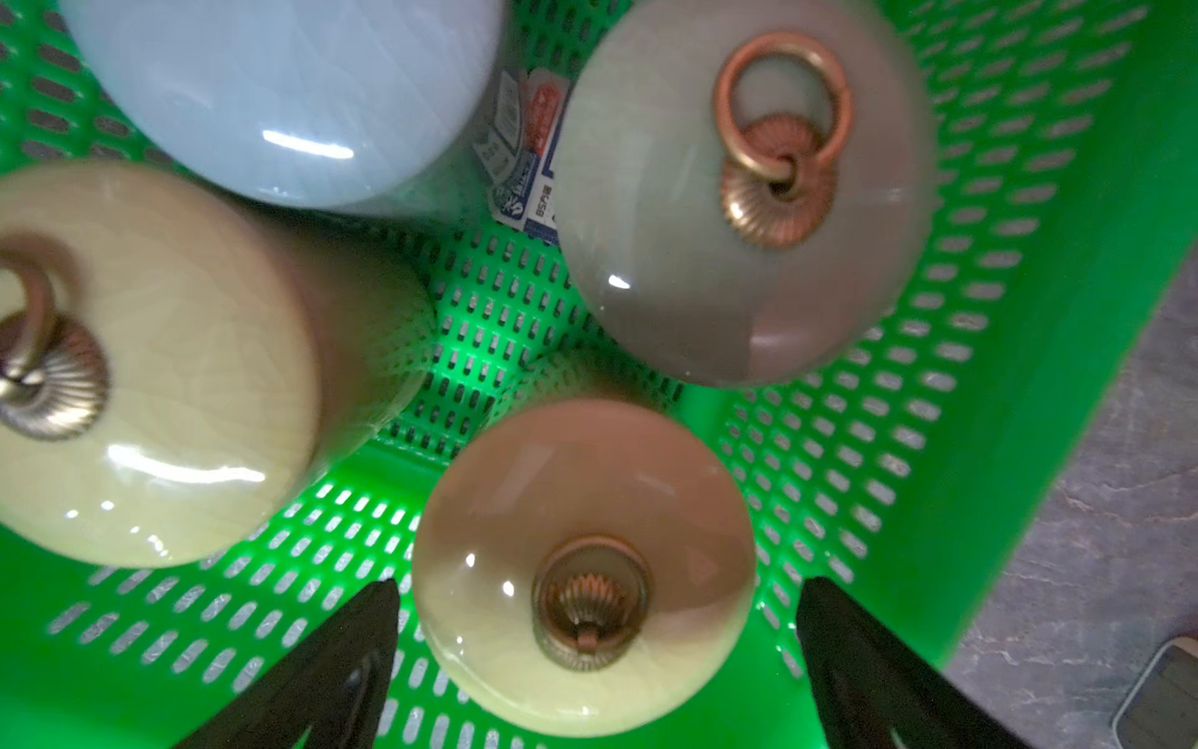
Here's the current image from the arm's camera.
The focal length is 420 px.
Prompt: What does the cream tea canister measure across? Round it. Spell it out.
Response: Three inches.

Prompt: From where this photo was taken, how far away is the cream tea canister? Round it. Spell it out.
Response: Three inches.

